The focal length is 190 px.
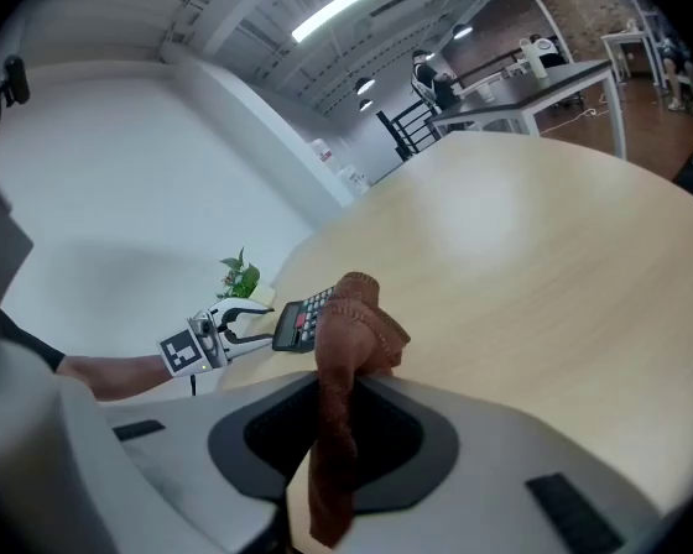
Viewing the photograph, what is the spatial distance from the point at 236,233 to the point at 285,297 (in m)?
0.501

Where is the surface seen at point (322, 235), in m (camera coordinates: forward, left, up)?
(0.789, 0.104, 0.180)

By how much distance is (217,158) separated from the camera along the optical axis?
34.84 inches

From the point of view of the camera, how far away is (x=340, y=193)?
4.988 ft

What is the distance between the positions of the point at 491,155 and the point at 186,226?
3.362ft

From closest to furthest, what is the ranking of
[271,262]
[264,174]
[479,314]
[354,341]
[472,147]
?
[354,341] < [479,314] < [472,147] < [271,262] < [264,174]

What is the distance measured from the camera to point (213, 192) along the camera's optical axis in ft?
2.567

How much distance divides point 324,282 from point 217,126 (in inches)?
60.98

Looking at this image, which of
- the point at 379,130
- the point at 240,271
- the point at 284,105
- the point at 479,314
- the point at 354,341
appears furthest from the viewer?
the point at 379,130

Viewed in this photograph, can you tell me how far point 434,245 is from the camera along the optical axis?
268 mm

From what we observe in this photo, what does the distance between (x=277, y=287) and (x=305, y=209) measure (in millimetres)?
892

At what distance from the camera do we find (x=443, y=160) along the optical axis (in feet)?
1.509

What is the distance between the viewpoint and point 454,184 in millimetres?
335

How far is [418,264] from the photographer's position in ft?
0.873

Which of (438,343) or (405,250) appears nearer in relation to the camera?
(438,343)

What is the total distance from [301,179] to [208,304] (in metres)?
1.094

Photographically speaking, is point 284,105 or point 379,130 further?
point 379,130

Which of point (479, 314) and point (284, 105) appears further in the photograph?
point (284, 105)

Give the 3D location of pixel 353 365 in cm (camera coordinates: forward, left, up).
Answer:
(9.7, -0.4, -4.9)

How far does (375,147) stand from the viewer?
4.639 meters

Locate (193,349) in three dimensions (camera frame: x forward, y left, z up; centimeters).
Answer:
(22.5, 23.4, -11.2)

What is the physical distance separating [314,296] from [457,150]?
0.579 metres

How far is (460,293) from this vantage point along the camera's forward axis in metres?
0.190
